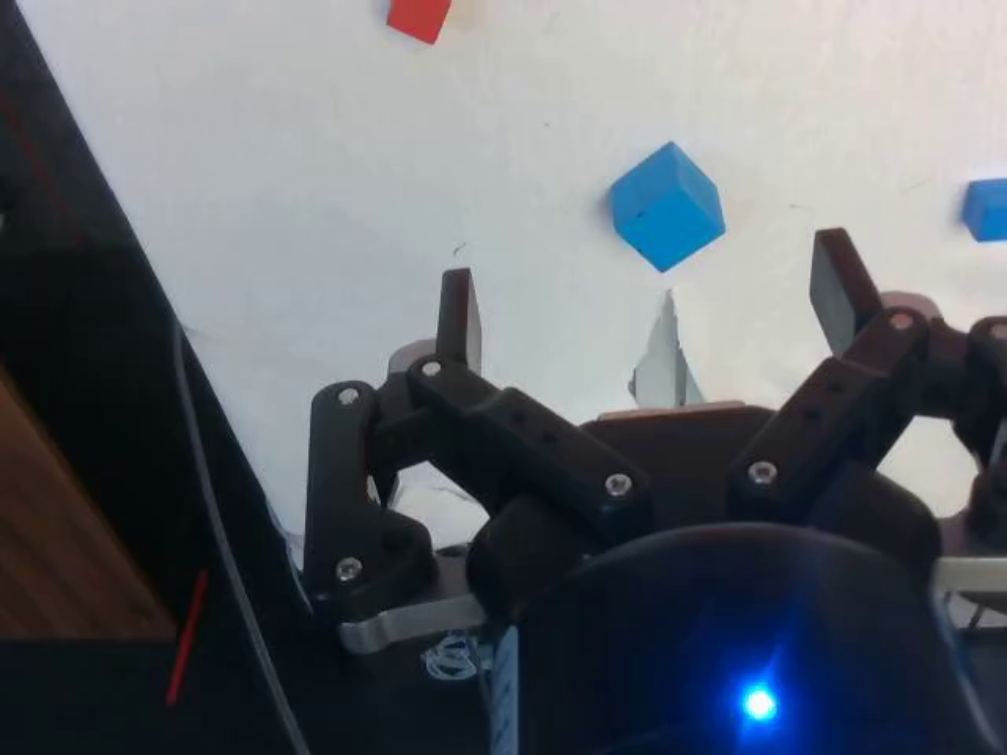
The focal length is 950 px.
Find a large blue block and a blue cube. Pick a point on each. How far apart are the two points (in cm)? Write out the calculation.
Large blue block: pixel (666, 203), depth ≈ 57.4 cm
Blue cube: pixel (984, 213), depth ≈ 60.2 cm
Offset in the image plane ≈ 20.2 cm
Depth offset = 60.2 - 57.4 = 2.8 cm
Total distance = sqrt(offset in the image plane^2 + depth offset^2) = sqrt(20.2^2 + 2.8^2) = 20.4 cm
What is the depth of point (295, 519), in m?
0.923
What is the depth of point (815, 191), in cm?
62.5
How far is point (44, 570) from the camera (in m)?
1.074
